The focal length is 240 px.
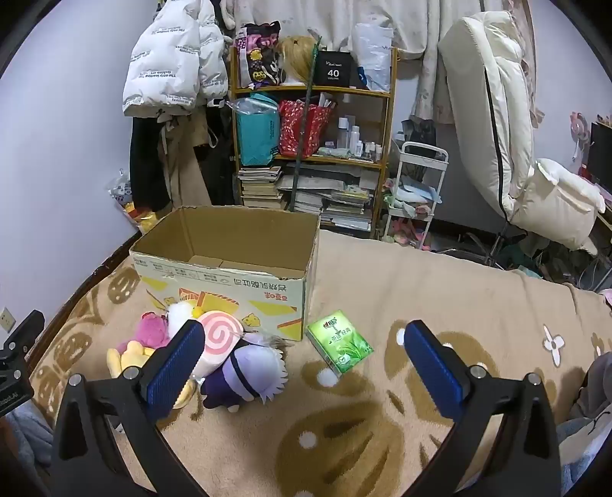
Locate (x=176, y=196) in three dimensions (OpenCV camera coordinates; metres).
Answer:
(-0.639, -0.285, 1.024)

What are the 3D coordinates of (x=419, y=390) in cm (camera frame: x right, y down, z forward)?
(14.6, 17.4, 23.9)

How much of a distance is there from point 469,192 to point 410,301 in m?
1.210

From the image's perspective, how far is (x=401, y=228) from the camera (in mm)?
1153

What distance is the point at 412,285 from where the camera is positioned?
0.390 meters

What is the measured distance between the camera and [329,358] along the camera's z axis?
0.261 metres

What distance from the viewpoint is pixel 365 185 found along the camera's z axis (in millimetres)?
1086

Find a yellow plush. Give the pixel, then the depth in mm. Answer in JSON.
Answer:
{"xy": [128, 358], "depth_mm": 188}

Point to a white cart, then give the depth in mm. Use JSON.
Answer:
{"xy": [417, 191], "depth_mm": 894}

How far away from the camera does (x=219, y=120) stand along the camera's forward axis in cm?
102.9

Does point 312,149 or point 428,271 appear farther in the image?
point 312,149

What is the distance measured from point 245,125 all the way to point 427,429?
1083mm

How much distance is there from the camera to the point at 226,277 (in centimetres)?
24.2

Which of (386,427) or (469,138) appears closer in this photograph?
(386,427)

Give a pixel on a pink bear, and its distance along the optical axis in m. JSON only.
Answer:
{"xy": [151, 331], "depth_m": 0.247}

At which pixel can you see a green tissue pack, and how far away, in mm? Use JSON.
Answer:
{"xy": [340, 342], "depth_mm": 270}

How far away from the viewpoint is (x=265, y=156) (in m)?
0.981

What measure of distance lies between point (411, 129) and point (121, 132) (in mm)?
1353

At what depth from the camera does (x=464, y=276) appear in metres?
0.415

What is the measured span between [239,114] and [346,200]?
0.633m

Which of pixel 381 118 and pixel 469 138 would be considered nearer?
pixel 469 138

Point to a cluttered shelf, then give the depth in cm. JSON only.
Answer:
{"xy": [314, 126], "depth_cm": 89.9}

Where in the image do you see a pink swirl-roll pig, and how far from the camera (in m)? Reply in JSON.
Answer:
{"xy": [220, 338], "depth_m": 0.242}
